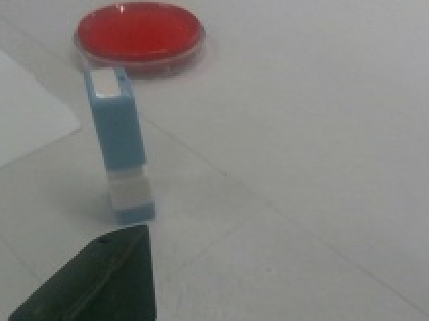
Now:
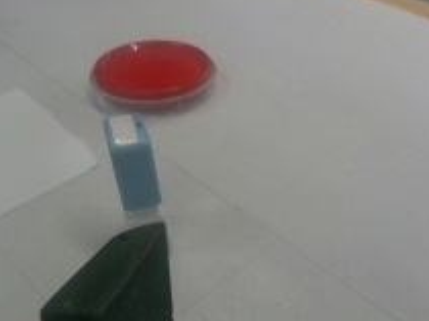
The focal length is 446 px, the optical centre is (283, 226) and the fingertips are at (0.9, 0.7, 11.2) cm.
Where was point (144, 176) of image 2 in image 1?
[127, 133]
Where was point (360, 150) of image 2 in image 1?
[354, 118]
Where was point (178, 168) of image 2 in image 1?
[165, 132]
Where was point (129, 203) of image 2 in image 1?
[112, 162]
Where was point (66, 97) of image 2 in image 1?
[48, 58]
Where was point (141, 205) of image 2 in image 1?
[125, 165]
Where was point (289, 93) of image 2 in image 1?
[281, 59]
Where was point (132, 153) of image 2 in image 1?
[115, 107]
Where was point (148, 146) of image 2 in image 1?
[131, 101]
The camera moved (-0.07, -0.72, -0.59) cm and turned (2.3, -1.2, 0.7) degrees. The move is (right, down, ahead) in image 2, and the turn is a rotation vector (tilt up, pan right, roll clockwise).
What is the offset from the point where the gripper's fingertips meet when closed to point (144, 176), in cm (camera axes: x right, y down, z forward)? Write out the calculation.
In image 1: (127, 133)
Lens distortion: small
Corrected for the turn = (127, 133) rotated by (-2.3, 1.2, -0.7) degrees = (138, 154)
Shift in y = 154 − 176 = -22 px
Pixels from centre = 154 − 226 = -72 px
Depth = (focal length × move down − pixels from centre × move ahead) / shift = (446 × (-0.72) − (-72) × (-0.59)) / (-22) = (-321.12 − 42.48) / (-22) = -363.6 / (-22) = 16.5 cm
Right of the camera = (x − centre x) × depth / focal length = (144 − 283) × 16.5 / 446 = -5.1 cm
Down from the camera = (y − centre y) × depth / focal length = (176 − 226) × 16.5 / 446 = -1.8 cm
From the fingertips = (right, down, depth) − fingertips = (-5.1, -1.8, 16.5) − (0.9, 0.7, 11.2) = (-6.0, -2.5, 5.3) cm
Between the fingers? no
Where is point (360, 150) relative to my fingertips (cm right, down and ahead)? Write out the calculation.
In image 1: (354, 118)
Lens distortion: small
Corrected for the turn = (354, 118) rotated by (-2.3, 1.2, -0.7) degrees = (362, 136)
Shift in y = 136 − 150 = -14 px
Pixels from centre = 136 − 226 = -90 px
Depth = (focal length × move down − pixels from centre × move ahead) / shift = (446 × (-0.72) − (-90) × (-0.59)) / (-14) = (-321.12 − 53.1) / (-14) = -374.22 / (-14) = 26.7 cm
Right of the camera = (x − centre x) × depth / focal length = (360 − 283) × 26.7 / 446 = 4.6 cm
Down from the camera = (y − centre y) × depth / focal length = (150 − 226) × 26.7 / 446 = -4.5 cm
From the fingertips = (right, down, depth) − fingertips = (4.6, -4.5, 26.7) − (0.9, 0.7, 11.2) = (3.7, -5.2, 15.5) cm
Between the fingers? no
